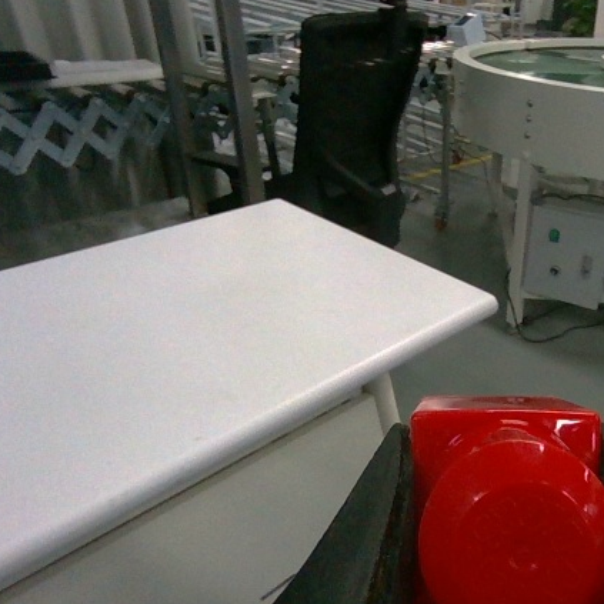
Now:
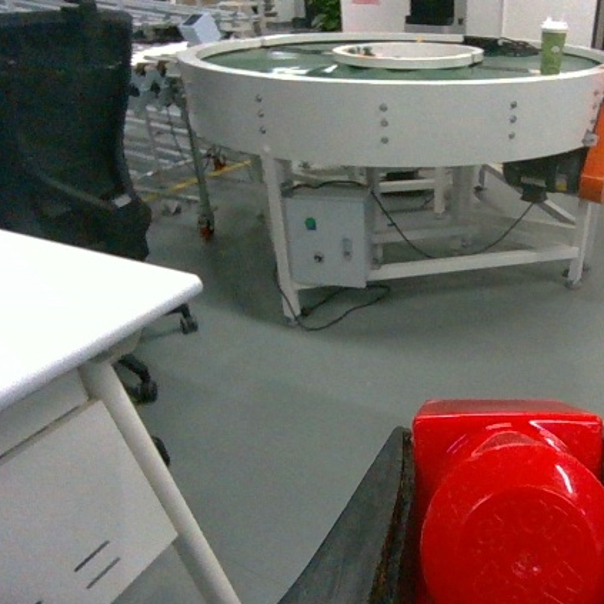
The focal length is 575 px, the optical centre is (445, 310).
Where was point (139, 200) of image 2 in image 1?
[400, 190]
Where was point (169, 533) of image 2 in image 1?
hidden
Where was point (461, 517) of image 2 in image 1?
moved
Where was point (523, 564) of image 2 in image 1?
moved
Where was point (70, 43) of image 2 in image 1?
[378, 41]
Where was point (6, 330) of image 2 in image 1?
[322, 322]
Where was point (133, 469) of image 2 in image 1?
hidden
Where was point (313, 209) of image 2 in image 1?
[560, 221]
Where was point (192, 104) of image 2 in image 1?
[459, 102]
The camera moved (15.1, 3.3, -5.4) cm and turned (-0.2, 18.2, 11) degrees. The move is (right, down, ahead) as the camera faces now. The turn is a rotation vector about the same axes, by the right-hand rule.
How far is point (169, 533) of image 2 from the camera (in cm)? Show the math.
In image 1: hidden, so can't triangulate
Depth ~ 87.7 cm
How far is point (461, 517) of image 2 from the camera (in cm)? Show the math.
In image 1: it moved, so can't triangulate
Depth ~ 7.2 cm
